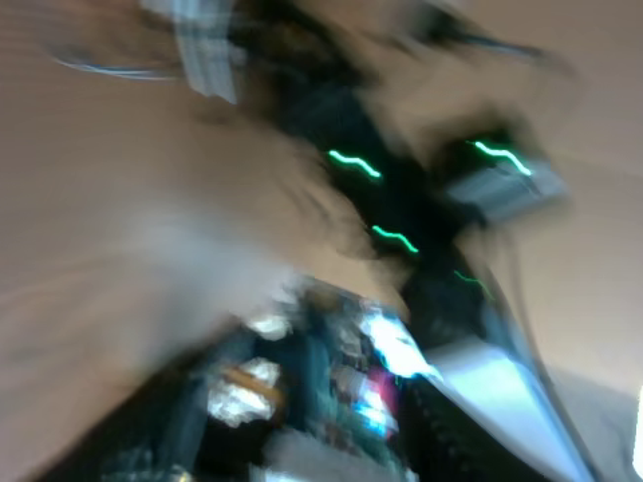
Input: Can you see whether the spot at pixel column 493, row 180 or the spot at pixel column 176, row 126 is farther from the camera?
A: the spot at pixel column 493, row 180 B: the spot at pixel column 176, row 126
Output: B
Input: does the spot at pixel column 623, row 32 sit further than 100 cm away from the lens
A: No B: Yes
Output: A
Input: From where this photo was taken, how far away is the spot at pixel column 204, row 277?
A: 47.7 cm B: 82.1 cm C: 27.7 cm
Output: A
